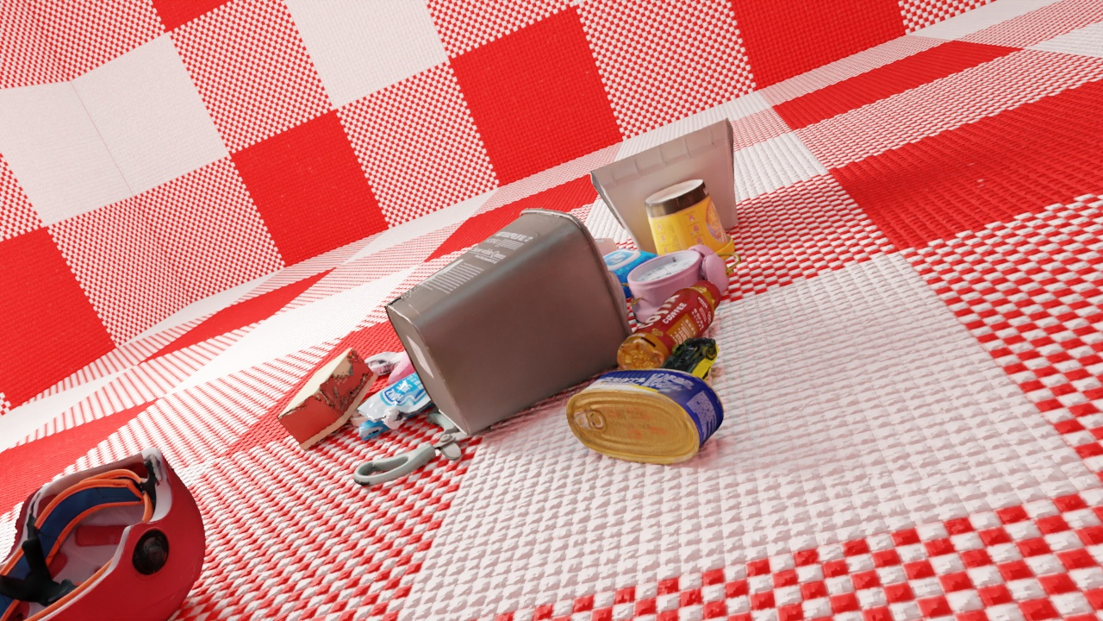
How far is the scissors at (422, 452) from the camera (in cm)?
92.2
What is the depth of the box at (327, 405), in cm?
114.2
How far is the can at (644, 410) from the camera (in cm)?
71.2
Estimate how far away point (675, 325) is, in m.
0.87
